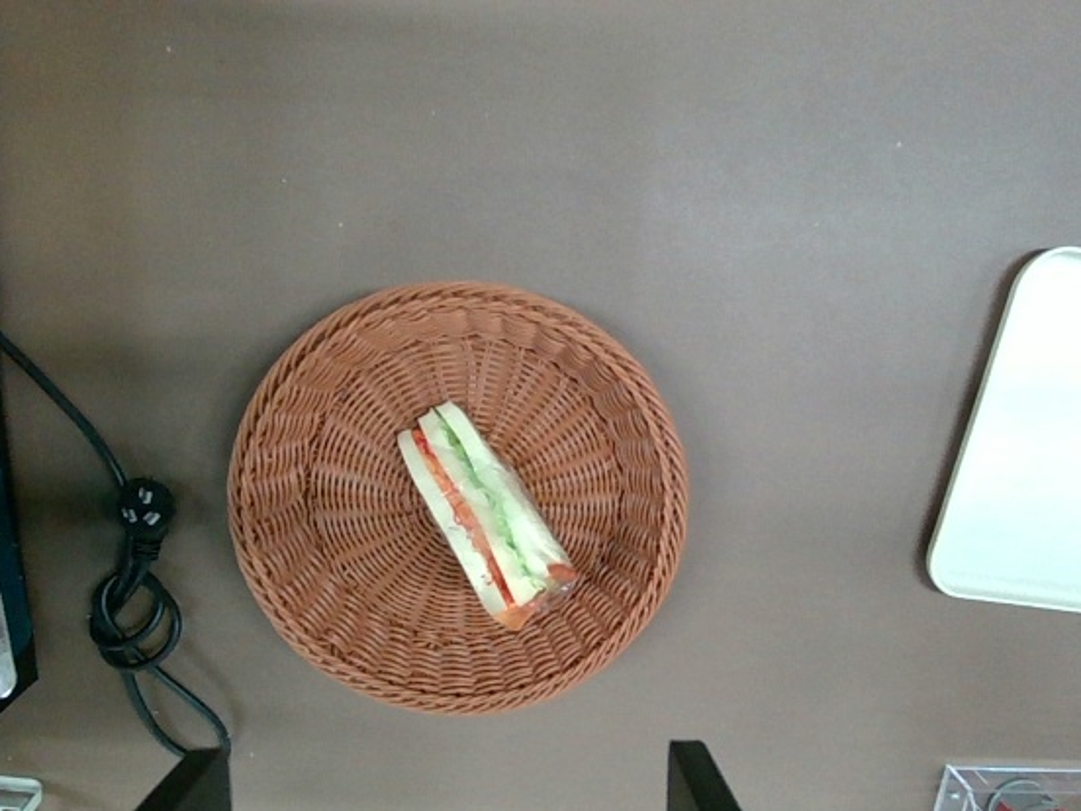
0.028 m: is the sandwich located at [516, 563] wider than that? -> Yes.
